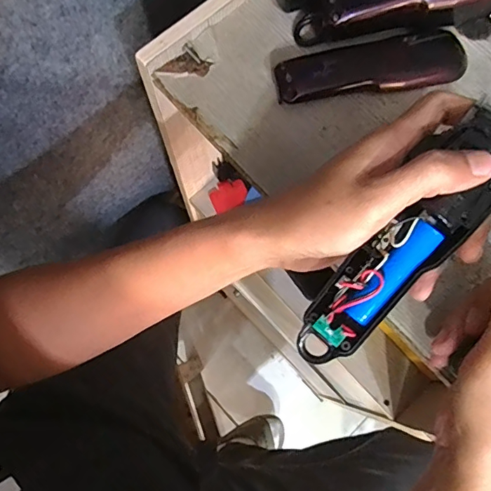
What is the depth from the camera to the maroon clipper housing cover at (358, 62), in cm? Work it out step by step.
Opposite edges: (274, 79), (465, 54)
True size across the line of sight ≈ 14.5 cm
Apparent size = √((465 - 274)² + (79 - 54)²) = 193 px
Focal length ≈ 470 px
Depth = focal length × true size / apparent size = 470 × 14.5 / 193 = 35.3 cm
